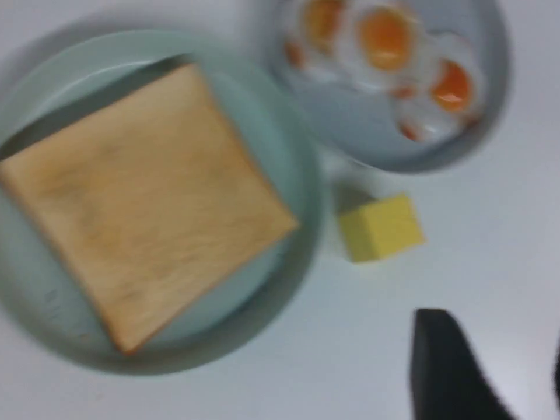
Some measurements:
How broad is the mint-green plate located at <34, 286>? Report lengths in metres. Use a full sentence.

Width-wise, the mint-green plate located at <34, 286> comes in at 0.191 metres.

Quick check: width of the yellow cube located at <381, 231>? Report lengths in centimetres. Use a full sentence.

The estimated width of the yellow cube located at <381, 231> is 3.3 centimetres.

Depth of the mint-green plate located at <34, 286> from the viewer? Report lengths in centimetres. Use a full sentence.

The distance between the lens and the mint-green plate located at <34, 286> is 26.9 centimetres.

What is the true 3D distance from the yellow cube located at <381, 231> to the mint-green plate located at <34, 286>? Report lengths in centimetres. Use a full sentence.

Measured in 3D, the distance from the yellow cube located at <381, 231> to the mint-green plate located at <34, 286> is 19.1 centimetres.

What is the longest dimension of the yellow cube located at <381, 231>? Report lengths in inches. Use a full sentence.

Taking its longest dimension, the yellow cube located at <381, 231> measures about 1.9 inches.

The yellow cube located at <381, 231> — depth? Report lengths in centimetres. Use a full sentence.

Relative to the camera, the yellow cube located at <381, 231> sits at a depth of 31.6 centimetres.

